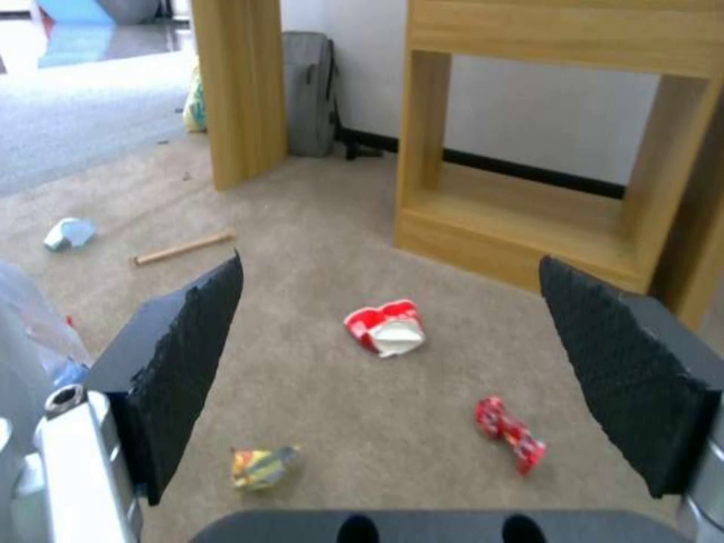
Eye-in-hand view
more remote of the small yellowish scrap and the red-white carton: the red-white carton
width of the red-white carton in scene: 130 millimeters
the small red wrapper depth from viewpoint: 551 millimeters
